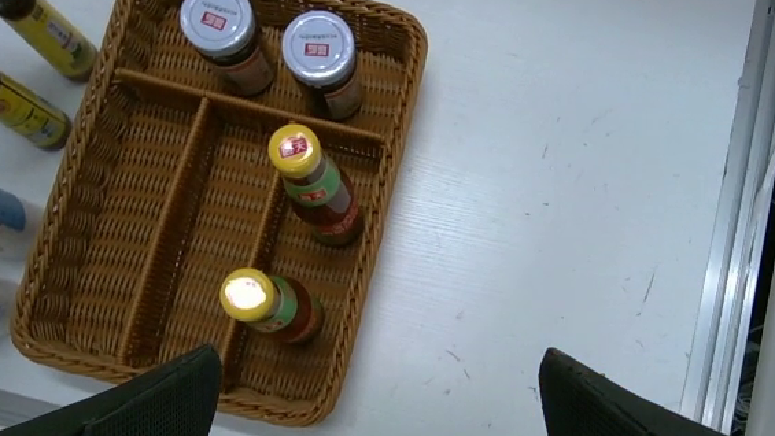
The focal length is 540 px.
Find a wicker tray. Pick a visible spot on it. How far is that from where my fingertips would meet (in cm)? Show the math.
Where the fingertips would meet: at (378, 357), depth: about 14.9 cm
Wicker tray: at (168, 200), depth: about 47.7 cm
Forward = object depth - fingertip depth = 47.7 - 14.9 = 32.8 cm
Right of the fingertips: about -20.1 cm
Down from the fingertips: about -10.3 cm
Total distance = sqrt(forward^2 + right^2 + down^2) = sqrt(32.8^2 + (-20.1)^2 + (-10.3)^2) = 39.8 cm
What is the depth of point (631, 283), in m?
0.538
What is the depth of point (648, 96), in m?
0.559
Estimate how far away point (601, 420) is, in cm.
10.3
